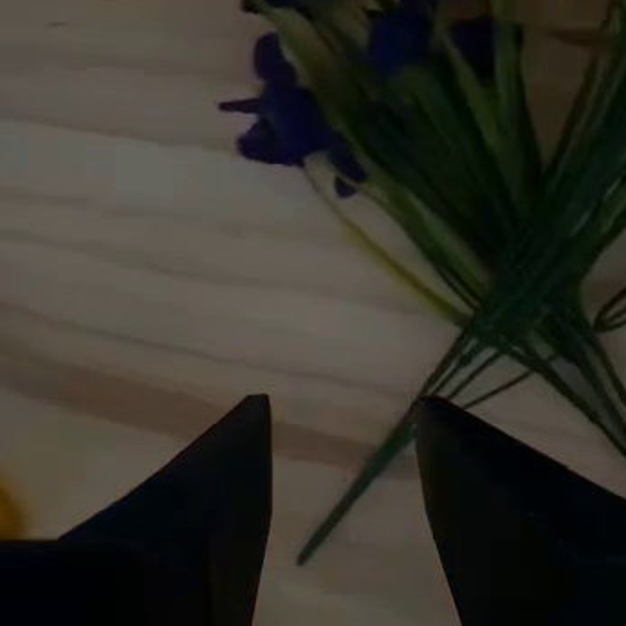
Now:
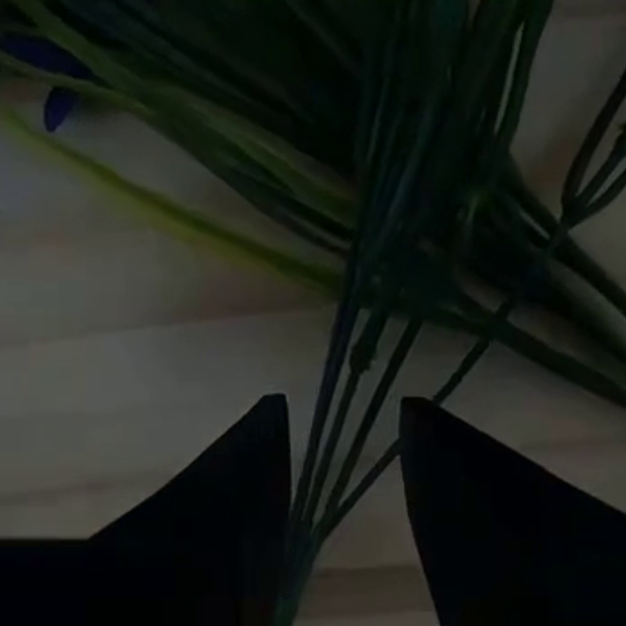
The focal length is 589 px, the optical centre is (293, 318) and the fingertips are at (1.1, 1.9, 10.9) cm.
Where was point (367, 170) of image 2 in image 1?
[501, 271]
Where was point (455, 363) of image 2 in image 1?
[512, 377]
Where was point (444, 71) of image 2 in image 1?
[554, 250]
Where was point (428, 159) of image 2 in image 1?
[531, 285]
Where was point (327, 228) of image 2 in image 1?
[468, 295]
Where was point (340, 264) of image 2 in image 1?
[468, 312]
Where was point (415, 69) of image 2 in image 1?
[540, 244]
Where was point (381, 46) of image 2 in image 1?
[528, 226]
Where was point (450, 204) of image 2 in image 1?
[538, 305]
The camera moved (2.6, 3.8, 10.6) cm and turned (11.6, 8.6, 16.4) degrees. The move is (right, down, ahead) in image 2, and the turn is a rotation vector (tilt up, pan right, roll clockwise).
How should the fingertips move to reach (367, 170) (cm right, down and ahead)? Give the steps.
In image 1: (501, 271)
Lens distortion: small
Corrected for the turn = (501, 271) rotated by (-11.6, -8.6, -16.4) degrees = (402, 346)
Parallax in y = 346 - 170 = 176 px
Pixels from centre = 346 - 318 = 28 px
Depth = (focal length * move down - pixels from centre * move ahead) / parallax = (589 * 3.8 - 28 * 10.6) / 176 = (2238.2 - 296.8) / 176 = 1941.4 / 176 = 11.0 cm
Right of the camera = (x - centre x) * depth / focal length = (367 - 293) * 11.0 / 589 = 1.4 cm
Down from the camera = (y - centre y) * depth / focal length = (170 - 318) * 11.0 / 589 = -2.8 cm
From the fingertips = (right, down, depth) - fingertips = (1.4, -2.8, 11.0) - (1.1, 1.9, 10.9) = (0.3, -4.7, 0.1) cm
Between the fingers? no
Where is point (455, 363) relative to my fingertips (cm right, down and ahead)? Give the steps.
In image 1: (512, 377)
Lens distortion: small
Corrected for the turn = (512, 377) rotated by (-11.6, -8.6, -16.4) degrees = (446, 442)
Parallax in y = 442 - 363 = 79 px
Pixels from centre = 442 - 318 = 124 px
Depth = (focal length * move down - pixels from centre * move ahead) / parallax = (589 * 3.8 - 124 * 10.6) / 79 = (2238.2 - 1314.4) / 79 = 923.8 / 79 = 11.7 cm
Right of the camera = (x - centre x) * depth / focal length = (455 - 293) * 11.7 / 589 = 3.2 cm
Down from the camera = (y - centre y) * depth / focal length = (363 - 318) * 11.7 / 589 = 0.9 cm
From the fingertips = (right, down, depth) - fingertips = (3.2, 0.9, 11.7) - (1.1, 1.9, 10.9) = (2.1, -1.0, 0.8) cm
Between the fingers? maybe
